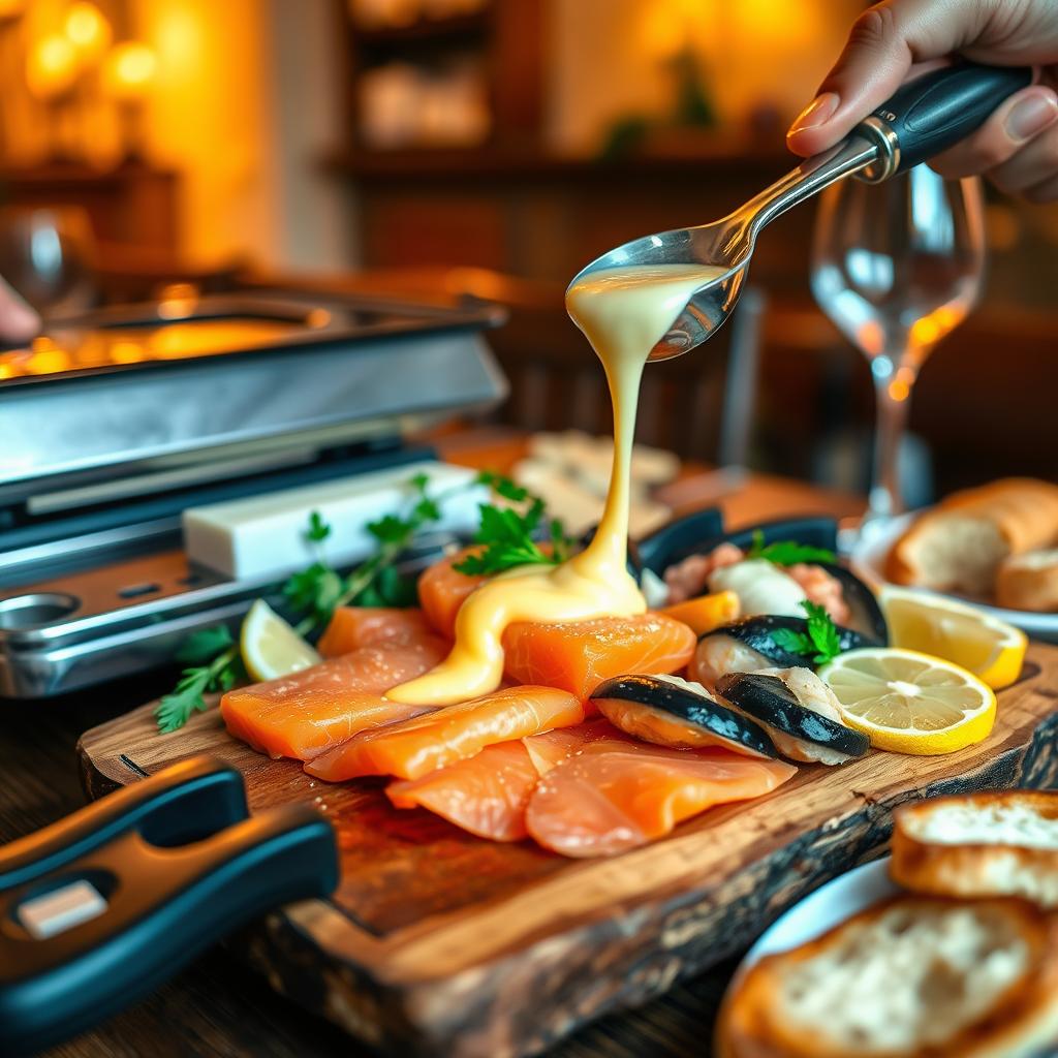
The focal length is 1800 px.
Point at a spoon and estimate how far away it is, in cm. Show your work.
Location: (856, 155)
Opposite edges: (570, 284), (1027, 69)
Size in pixels = sqrt((1027 - 570)**2 + (284 - 69)**2) = 505 px
Actual size ~ 18.1 cm
Depth = focal length * actual size / size in pixels = 1800 * 18.1 / 505 = 64.5 cm
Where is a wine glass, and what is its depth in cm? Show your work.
Location: (897, 289)
Opposite edges: (875, 527), (913, 168)
Size in pixels = sqrt((913 - 875)**2 + (527 - 168)**2) = 361 px
Actual size ~ 15.8 cm
Depth = focal length * actual size / size in pixels = 1800 * 15.8 / 361 = 78.8 cm
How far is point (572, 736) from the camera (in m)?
0.593
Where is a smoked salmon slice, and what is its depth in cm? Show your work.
Location: (448, 734)
Opposite edges: (305, 769), (578, 699)
Size in pixels = sqrt((578 - 305)**2 + (769 - 699)**2) = 282 px
Actual size ~ 9.0 cm
Depth = focal length * actual size / size in pixels = 1800 * 9.0 / 282 = 57.4 cm
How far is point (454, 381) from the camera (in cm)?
81.9
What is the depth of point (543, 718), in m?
0.589
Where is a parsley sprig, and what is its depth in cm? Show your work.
Location: (358, 585)
Opposite edges: (155, 709), (535, 496)
Size in pixels = sqrt((535 - 155)**2 + (709 - 496)**2) = 436 px
Actual size ~ 16.7 cm
Depth = focal length * actual size / size in pixels = 1800 * 16.7 / 436 = 68.9 cm
